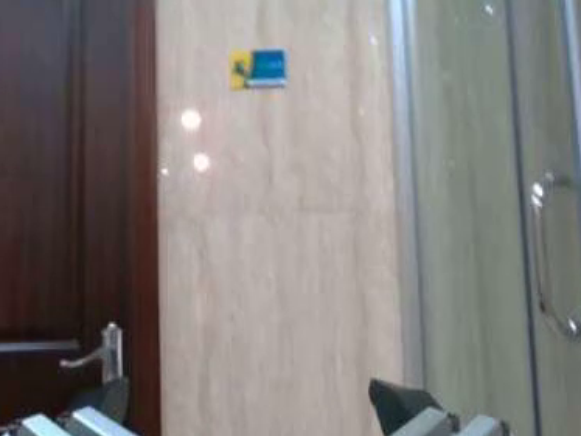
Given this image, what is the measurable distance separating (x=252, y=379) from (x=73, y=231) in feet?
1.488

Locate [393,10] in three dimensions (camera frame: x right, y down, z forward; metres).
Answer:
(0.213, -0.329, 1.106)

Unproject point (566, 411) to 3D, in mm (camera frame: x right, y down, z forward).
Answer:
(331, 177, 659)

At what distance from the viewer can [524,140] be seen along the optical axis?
0.710m

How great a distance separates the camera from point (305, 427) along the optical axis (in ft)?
3.269

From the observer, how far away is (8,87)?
3.489ft

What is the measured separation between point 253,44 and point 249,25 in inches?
1.27

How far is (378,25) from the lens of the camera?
111.3cm

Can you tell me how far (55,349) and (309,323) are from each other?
21.14 inches

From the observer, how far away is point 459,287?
0.998 metres

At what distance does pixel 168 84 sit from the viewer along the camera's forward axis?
103.2cm

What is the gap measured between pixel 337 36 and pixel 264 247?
37.3 centimetres

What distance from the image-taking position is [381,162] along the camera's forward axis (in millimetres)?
1083

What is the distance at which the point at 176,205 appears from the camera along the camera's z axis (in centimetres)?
100.6

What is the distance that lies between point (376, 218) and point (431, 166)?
0.128m

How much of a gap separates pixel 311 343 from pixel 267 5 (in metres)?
0.538

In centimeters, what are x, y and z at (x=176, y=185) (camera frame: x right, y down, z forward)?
(-23.3, -5.1, 101.1)

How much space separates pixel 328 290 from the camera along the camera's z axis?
103.6cm
